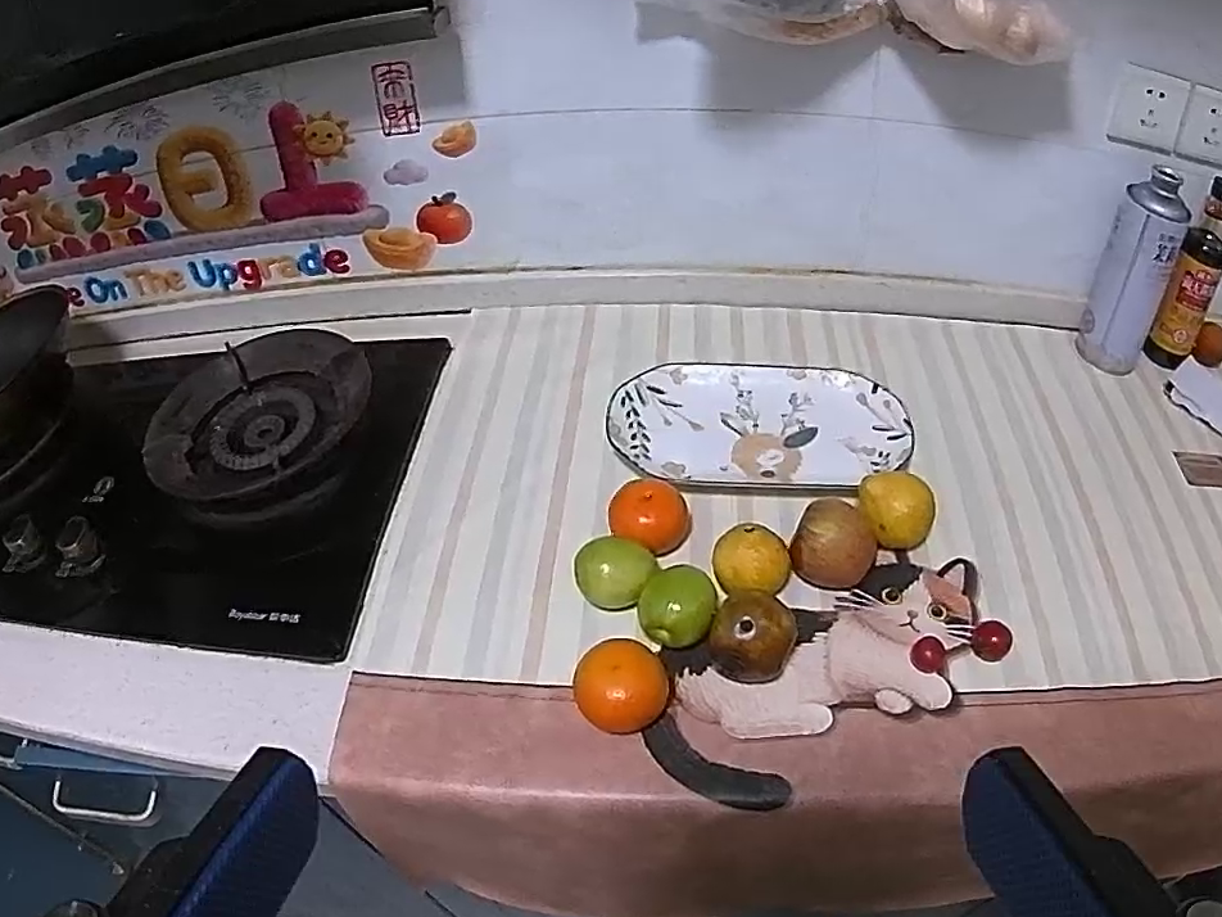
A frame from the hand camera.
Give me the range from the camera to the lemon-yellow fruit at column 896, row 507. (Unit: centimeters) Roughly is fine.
Depth: 60 cm.
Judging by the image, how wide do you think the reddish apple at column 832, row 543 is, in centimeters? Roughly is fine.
The reddish apple at column 832, row 543: about 7 cm.
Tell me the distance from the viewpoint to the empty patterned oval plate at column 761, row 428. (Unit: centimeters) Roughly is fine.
I'd say 72 cm.
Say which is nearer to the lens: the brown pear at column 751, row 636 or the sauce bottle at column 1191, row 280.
The brown pear, it seems.
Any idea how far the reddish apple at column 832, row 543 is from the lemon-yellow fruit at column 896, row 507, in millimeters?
They're about 67 mm apart.
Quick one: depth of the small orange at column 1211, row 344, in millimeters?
Its depth is about 766 mm.
